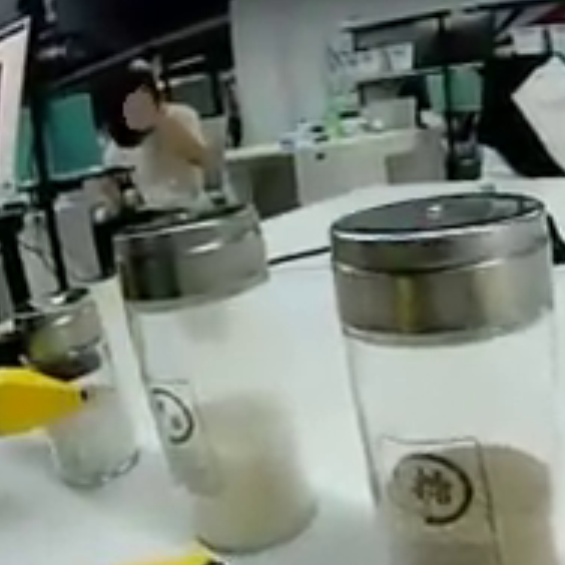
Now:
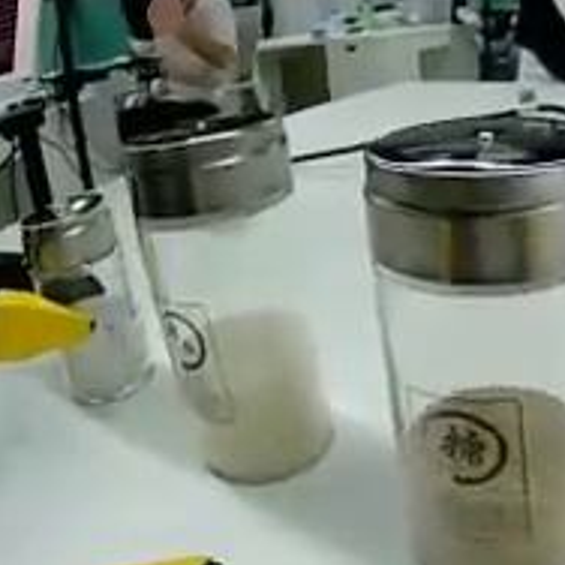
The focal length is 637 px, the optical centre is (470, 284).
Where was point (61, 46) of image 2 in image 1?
[36, 156]
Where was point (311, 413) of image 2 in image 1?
[293, 487]
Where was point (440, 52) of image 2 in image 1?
[406, 157]
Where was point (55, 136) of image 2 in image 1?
[33, 243]
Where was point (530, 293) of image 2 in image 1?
[480, 340]
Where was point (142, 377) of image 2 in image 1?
[130, 460]
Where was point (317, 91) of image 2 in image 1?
[287, 199]
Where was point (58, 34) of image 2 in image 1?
[33, 143]
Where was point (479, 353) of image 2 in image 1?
[438, 398]
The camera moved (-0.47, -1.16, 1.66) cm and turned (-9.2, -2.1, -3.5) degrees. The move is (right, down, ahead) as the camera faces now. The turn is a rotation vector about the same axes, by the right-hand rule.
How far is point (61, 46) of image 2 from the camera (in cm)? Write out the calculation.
Match in image 1: (36, 156)
Lens distortion: too large to triangulate
Depth by eye ~ 149.3 cm
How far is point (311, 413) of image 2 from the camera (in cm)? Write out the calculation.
Match in image 1: (293, 487)
Lens distortion: too large to triangulate
Depth by eye ~ 21.5 cm
